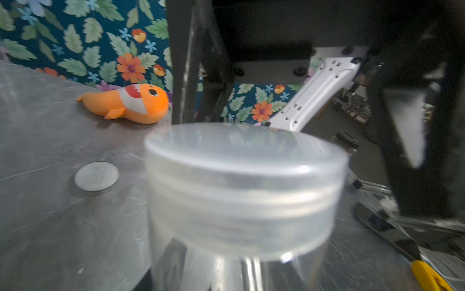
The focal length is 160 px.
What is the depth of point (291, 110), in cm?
33.6
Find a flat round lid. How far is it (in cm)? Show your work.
Pixel: (96, 177)
Endpoints: (89, 162), (103, 190)
Apparent size = √((103 - 89)² + (190 - 162)²) = 31 px
Real size ≈ 6.1 cm
Depth = focal length × real size / apparent size = 160 × 6.1 / 31 = 31.5 cm
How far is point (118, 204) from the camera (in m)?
0.287
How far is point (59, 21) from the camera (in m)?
0.452
